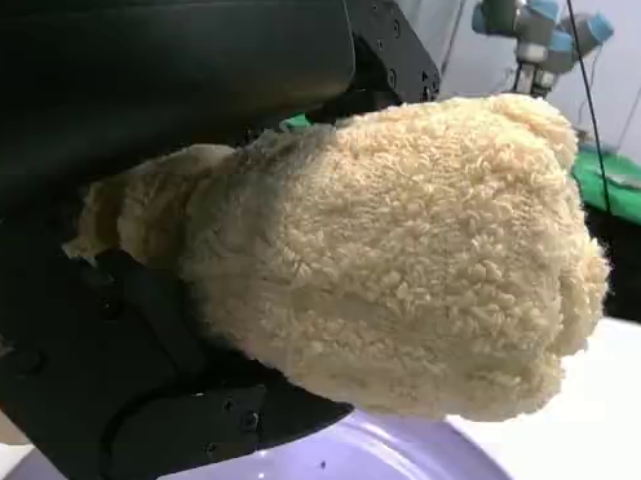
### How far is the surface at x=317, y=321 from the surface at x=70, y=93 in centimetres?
4.5 cm

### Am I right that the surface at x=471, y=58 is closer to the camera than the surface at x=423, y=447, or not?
No

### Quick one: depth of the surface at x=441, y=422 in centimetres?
24.5 cm

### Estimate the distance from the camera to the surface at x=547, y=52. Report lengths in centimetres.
109.1 cm

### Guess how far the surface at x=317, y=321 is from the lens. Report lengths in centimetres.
8.0 cm

